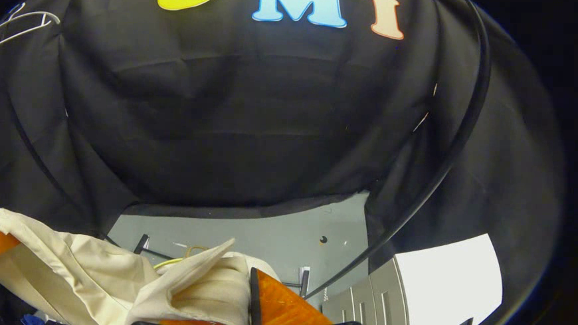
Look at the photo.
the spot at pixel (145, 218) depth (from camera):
103 cm
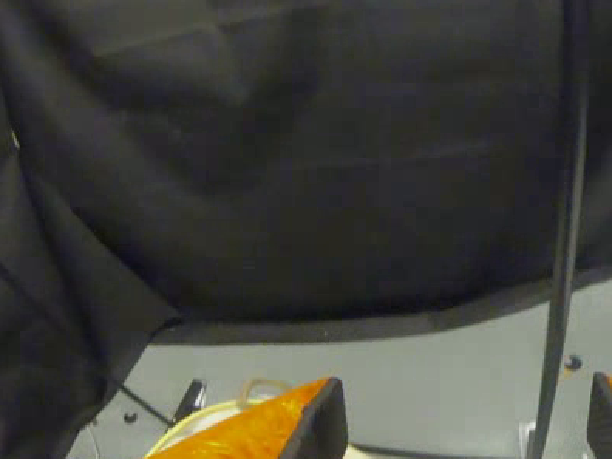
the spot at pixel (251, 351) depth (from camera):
141 cm
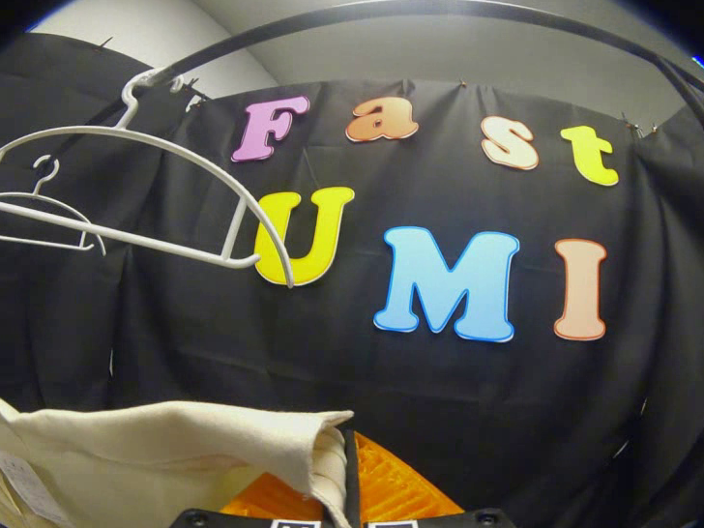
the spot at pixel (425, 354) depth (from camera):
71 cm
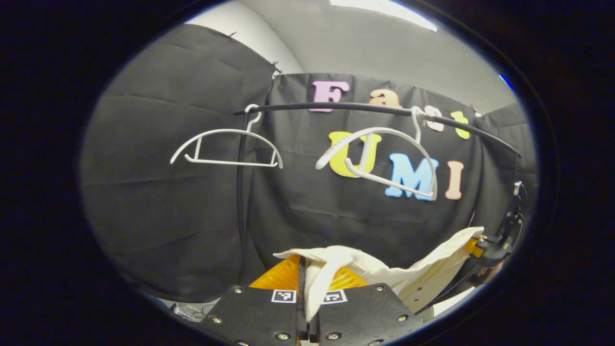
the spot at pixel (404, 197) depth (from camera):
84 cm
